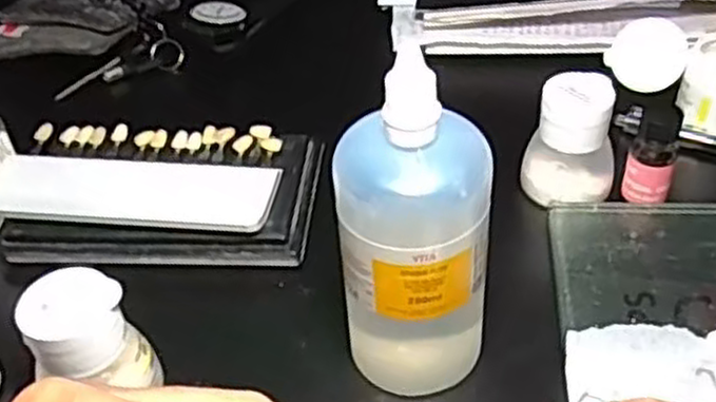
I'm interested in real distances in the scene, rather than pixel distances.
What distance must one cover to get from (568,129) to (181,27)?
27.9cm

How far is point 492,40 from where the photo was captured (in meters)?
0.55

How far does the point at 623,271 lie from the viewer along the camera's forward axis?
0.40m

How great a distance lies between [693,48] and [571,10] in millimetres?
95

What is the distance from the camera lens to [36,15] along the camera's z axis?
54.5 centimetres

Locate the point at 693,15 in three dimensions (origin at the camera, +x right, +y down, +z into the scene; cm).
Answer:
(22.7, -12.6, 54.6)

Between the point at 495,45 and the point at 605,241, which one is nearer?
the point at 605,241

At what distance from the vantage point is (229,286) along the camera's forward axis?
16.38 inches

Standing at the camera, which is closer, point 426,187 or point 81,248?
point 426,187

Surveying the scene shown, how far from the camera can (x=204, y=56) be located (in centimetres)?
57.7

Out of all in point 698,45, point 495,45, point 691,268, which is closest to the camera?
point 691,268

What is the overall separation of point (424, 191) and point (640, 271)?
0.16 m

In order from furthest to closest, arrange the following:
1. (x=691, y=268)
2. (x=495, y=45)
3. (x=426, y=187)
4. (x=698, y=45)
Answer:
(x=495, y=45)
(x=698, y=45)
(x=691, y=268)
(x=426, y=187)

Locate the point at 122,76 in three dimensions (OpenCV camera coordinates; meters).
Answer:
(-0.156, -0.083, 0.562)

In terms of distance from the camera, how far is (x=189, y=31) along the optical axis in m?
0.56

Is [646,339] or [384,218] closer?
[384,218]

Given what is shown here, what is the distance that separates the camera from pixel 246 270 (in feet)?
1.38

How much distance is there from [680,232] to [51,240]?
1.055 feet

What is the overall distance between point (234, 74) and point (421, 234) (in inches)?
12.94

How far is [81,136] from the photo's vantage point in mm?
476

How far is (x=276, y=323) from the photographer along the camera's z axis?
0.40 m

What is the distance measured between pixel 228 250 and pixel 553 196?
17.4 cm

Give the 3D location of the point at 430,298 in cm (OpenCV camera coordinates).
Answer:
(2.8, 3.7, 31.5)
